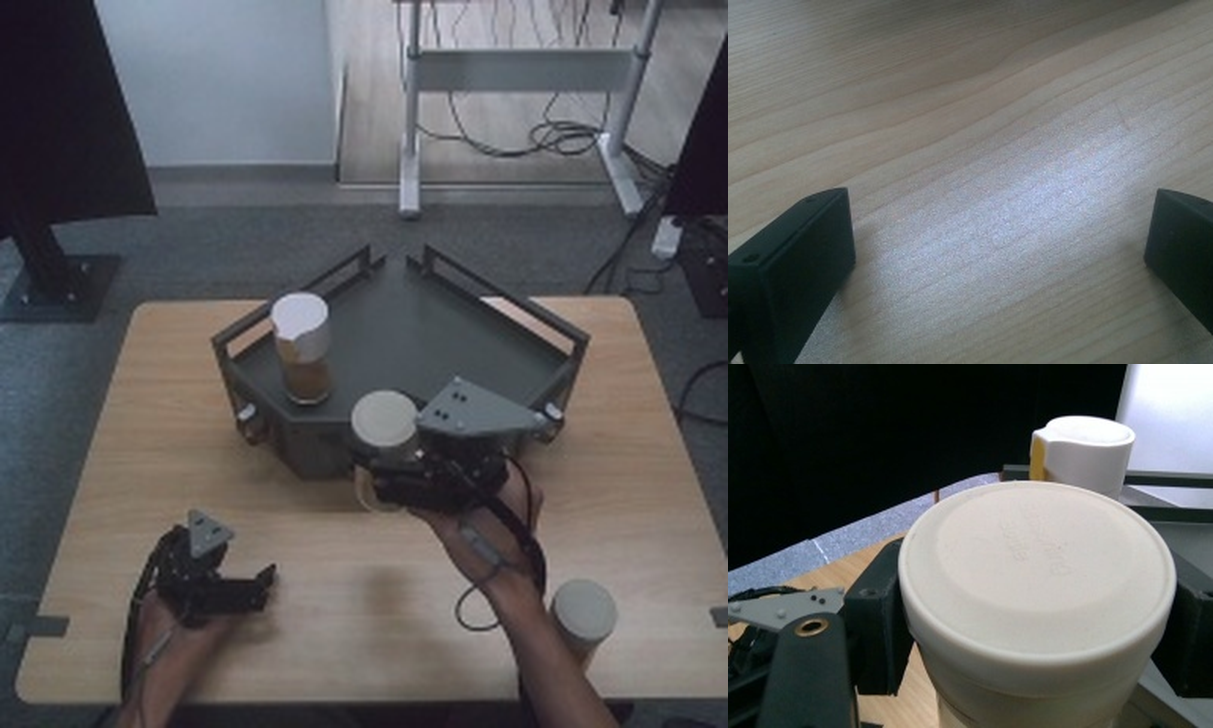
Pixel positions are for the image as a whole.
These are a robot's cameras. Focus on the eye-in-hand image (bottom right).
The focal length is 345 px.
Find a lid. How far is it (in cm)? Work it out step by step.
Pixel: (1037, 564)
Edge pixels: (900, 570), (1174, 570)
Size in the image = 1174 - 900 = 274 px
True size ≈ 5.7 cm
Depth = focal length * true size / size in the image = 345 * 5.7 / 274 = 7.2 cm
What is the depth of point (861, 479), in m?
1.13
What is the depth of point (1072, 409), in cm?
130.1
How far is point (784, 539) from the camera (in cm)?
103.9
